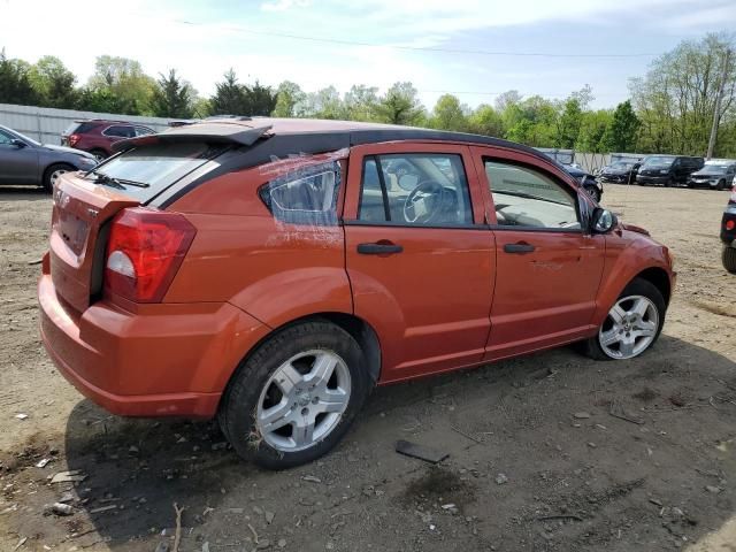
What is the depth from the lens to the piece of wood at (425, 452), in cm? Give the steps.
Edge pixels: (394, 444), (446, 459)
Physical span across the line of sight ~ 29.4 cm
Span in the image = sqrt((446 - 394)**2 + (459 - 444)**2) = 54 px
Focal length ~ 580 px
Depth = focal length * physical span / span in the image = 580 * 29.4 / 54 = 315.8 cm
